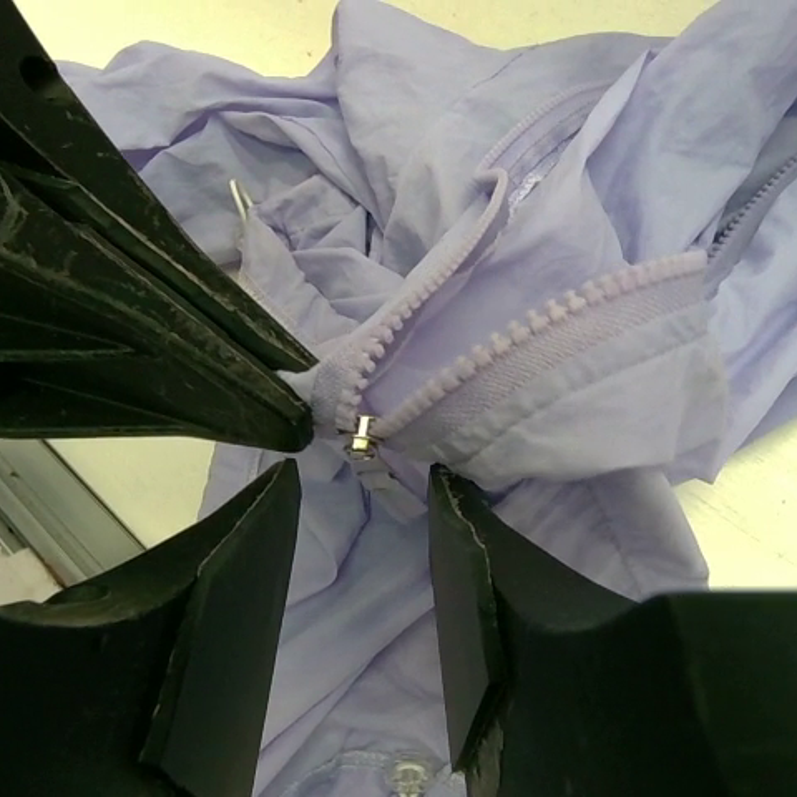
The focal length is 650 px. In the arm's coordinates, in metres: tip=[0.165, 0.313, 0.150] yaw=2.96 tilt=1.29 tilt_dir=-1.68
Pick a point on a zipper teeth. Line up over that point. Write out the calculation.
Zipper teeth: pixel (596, 291)
Where the gripper would land: (361, 480)
Error right in the picture: about 0.053 m
Error up in the picture: about 0.018 m
Picture right, in the arm's axes = (cos(yaw), sin(yaw)) = (cos(2.96), sin(2.96)) = (-0.984, 0.181)
Picture up, in the arm's axes = (-sin(yaw), cos(yaw)) = (-0.181, -0.984)
Move = error right * picture right + error up * picture up = 0.053 * (-0.984, 0.181) + 0.018 * (-0.181, -0.984) = (-0.055, -0.008) m
Target = tip + move = (0.165, 0.313) + (-0.055, -0.008) = (0.110, 0.305) m
Length of the move = sqrt((-0.055)^2 + (-0.008)^2) = 0.056 m
Lined up before moving (within 0.02 m)? 0.056 >= 0.02, so no
